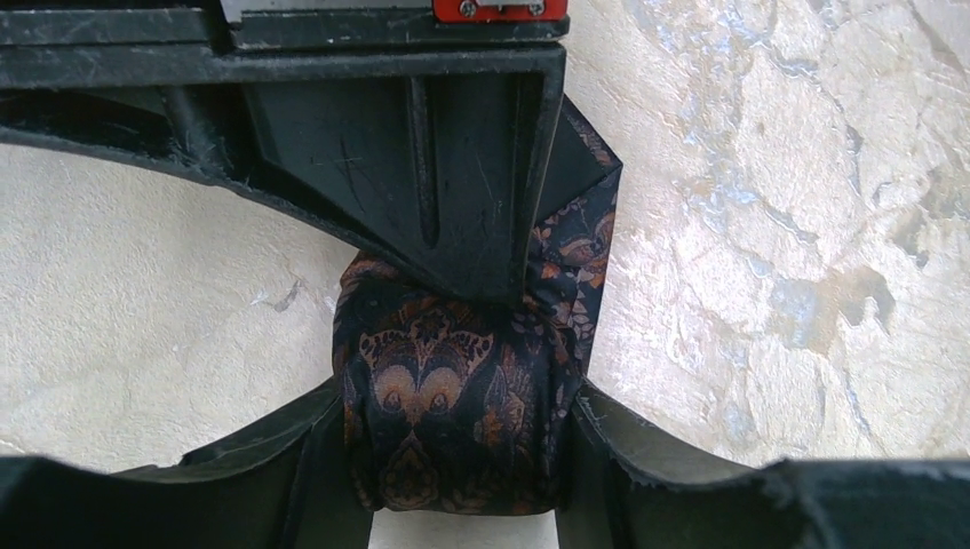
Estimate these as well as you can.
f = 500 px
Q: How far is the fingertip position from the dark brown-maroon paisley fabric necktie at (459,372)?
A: 4.3cm
